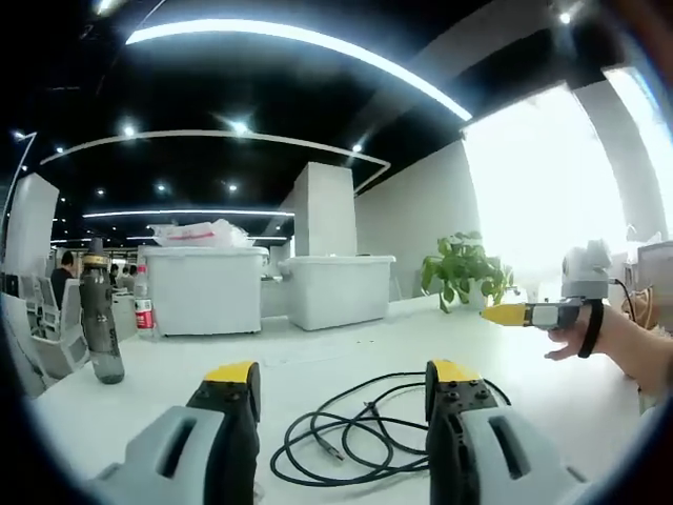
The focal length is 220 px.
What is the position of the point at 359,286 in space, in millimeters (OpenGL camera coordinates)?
(53, -103, -770)

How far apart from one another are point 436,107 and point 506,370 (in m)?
2.855

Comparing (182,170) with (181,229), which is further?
(182,170)

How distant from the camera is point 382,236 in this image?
3.779 meters

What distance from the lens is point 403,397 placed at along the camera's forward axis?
0.256m

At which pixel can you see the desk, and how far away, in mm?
(315, 352), 478 mm

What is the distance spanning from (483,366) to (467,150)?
2.783 meters

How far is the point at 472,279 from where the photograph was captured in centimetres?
77.3

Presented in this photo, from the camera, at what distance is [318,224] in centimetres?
292.3

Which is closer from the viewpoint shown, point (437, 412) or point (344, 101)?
point (437, 412)

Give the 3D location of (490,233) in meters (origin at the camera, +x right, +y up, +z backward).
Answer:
(1.596, 0.260, -2.040)

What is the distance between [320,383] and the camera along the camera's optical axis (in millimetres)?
319

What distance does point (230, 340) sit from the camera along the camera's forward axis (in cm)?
55.9

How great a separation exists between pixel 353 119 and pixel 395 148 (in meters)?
0.889

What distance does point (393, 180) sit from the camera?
353.6 centimetres

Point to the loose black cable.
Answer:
(362, 437)

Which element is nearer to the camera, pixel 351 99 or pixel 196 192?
pixel 351 99

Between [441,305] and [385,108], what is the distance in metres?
2.403

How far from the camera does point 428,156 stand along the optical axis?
2.828 metres
